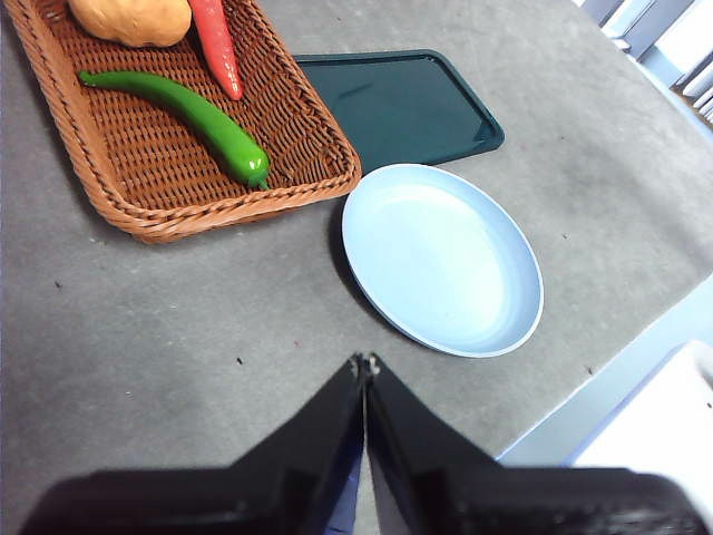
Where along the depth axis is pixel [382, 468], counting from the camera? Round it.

10 cm

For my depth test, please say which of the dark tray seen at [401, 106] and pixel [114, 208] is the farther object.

the dark tray seen at [401, 106]

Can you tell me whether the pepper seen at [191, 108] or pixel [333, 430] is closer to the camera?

pixel [333, 430]

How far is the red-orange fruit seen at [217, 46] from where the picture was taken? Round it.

44 cm

